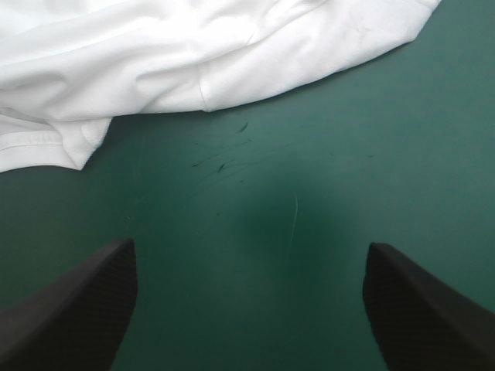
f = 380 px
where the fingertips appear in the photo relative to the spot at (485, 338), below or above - Above
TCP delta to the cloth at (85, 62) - Left 0.10 m; up 0.05 m; forward 0.15 m
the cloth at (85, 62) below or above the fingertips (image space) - Above
